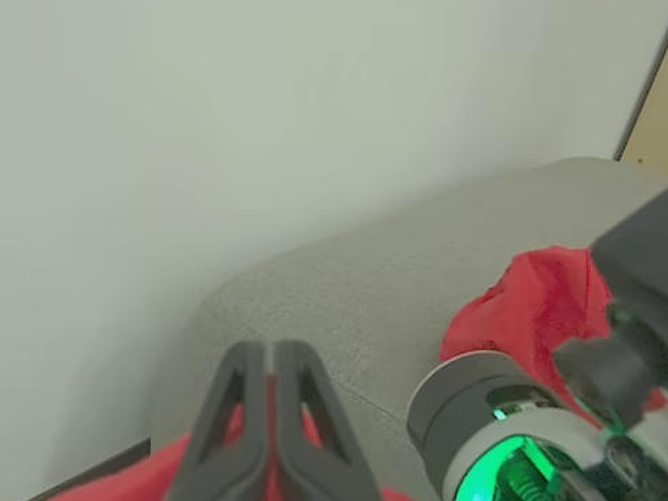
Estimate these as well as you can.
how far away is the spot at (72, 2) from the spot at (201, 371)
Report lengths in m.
approx. 0.29 meters
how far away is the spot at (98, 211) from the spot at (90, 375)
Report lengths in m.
approx. 0.19 meters
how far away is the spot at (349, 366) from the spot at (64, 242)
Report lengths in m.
approx. 0.28 meters
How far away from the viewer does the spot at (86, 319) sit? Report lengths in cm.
approx. 64 centimeters
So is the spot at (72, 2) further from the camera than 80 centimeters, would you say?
no
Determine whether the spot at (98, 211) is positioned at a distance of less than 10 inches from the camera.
no
